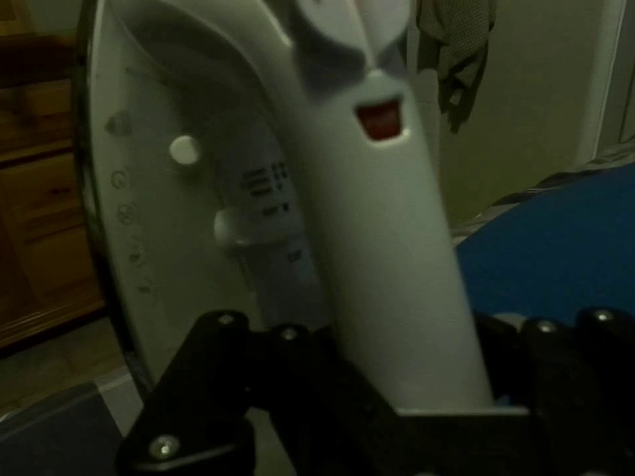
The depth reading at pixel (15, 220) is 1.39m.
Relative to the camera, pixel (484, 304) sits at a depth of 0.15m.
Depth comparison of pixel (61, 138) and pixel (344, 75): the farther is pixel (61, 138).
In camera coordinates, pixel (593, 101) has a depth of 1.26m.
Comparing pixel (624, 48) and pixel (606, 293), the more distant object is pixel (624, 48).
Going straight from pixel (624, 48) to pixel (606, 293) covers 1.18m.
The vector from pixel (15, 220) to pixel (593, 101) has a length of 1.61m.
